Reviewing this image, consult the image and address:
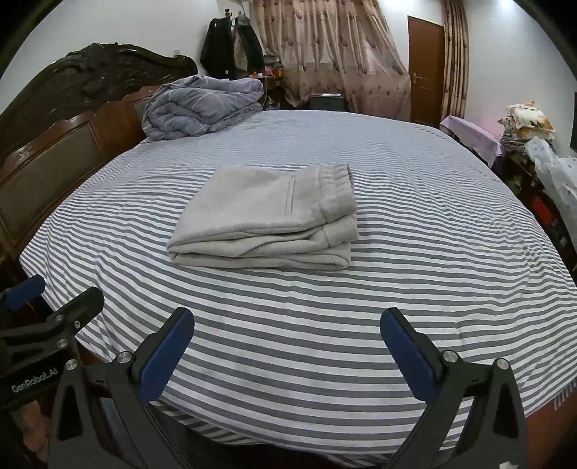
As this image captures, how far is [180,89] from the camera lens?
0.815m

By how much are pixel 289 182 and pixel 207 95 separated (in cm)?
84.4

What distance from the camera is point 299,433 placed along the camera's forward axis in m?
0.165

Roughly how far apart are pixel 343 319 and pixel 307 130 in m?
0.819

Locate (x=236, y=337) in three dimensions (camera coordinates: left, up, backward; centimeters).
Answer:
(6.1, -11.1, -24.5)

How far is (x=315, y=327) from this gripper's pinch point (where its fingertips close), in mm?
142

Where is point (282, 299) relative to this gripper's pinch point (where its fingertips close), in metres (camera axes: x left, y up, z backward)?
(0.006, -0.035, -0.152)

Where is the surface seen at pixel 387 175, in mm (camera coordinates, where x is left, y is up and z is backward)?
(-265, 182, -522)

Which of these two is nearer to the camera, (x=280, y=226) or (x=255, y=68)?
(x=280, y=226)

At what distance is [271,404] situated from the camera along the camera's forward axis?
18.9 centimetres

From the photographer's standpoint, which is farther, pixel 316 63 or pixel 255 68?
pixel 316 63

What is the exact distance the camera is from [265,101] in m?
2.534

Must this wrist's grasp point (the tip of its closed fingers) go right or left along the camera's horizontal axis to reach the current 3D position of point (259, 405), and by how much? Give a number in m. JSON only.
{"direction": "left", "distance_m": 0.030}

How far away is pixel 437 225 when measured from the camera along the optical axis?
0.364 m

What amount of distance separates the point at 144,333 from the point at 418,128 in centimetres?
153.8

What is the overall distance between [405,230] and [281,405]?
33.6 cm

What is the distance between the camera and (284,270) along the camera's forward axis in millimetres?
316

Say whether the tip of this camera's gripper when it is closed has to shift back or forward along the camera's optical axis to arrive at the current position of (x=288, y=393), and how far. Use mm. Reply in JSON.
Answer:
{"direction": "forward", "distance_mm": 68}

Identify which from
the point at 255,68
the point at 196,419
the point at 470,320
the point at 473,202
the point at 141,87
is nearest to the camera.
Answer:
the point at 196,419

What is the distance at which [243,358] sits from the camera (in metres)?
0.226

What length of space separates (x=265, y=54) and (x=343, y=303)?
3.771 m

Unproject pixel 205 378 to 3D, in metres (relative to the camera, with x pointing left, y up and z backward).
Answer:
(0.093, -0.153, -0.207)

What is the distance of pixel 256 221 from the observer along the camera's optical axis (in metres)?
0.310

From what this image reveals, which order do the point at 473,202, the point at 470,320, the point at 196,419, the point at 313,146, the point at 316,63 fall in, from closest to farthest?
the point at 196,419 < the point at 470,320 < the point at 473,202 < the point at 313,146 < the point at 316,63

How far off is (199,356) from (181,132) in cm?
109.2

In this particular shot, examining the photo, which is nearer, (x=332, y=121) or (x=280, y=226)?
(x=280, y=226)

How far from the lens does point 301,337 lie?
0.798ft
